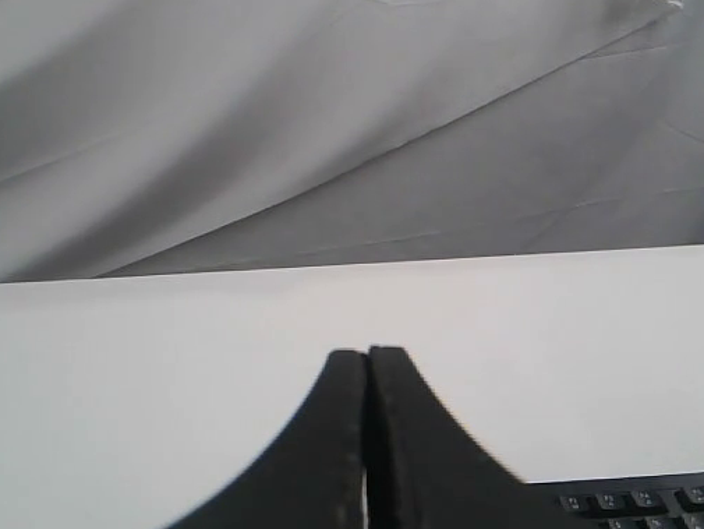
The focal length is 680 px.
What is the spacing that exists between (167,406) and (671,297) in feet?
0.923

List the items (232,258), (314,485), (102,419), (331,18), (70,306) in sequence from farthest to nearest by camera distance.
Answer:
(232,258) → (331,18) → (70,306) → (102,419) → (314,485)

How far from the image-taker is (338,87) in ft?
2.219

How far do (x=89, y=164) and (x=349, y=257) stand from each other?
29.5 centimetres

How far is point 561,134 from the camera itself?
70.1cm

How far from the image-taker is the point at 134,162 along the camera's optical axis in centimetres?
73.1

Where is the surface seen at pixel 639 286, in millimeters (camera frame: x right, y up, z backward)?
(166, -13, -398)

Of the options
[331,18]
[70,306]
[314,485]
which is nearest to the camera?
[314,485]

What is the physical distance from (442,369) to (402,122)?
1.268ft

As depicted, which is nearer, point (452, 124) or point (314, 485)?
point (314, 485)

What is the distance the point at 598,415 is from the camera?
0.318 meters

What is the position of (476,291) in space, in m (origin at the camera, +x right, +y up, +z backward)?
(0.075, -0.016, -0.414)

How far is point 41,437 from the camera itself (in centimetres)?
35.6

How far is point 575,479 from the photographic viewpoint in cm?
28.4

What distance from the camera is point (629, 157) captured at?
71.7 cm

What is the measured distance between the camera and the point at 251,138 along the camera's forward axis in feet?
2.332

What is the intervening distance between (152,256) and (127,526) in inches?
20.20

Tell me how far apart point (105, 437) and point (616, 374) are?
0.839ft

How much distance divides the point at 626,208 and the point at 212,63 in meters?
0.463

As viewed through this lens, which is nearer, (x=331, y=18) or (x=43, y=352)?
(x=43, y=352)

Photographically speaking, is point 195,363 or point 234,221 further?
point 234,221

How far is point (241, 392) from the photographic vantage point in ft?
1.198

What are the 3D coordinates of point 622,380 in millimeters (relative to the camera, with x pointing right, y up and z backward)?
(132, -56, -336)
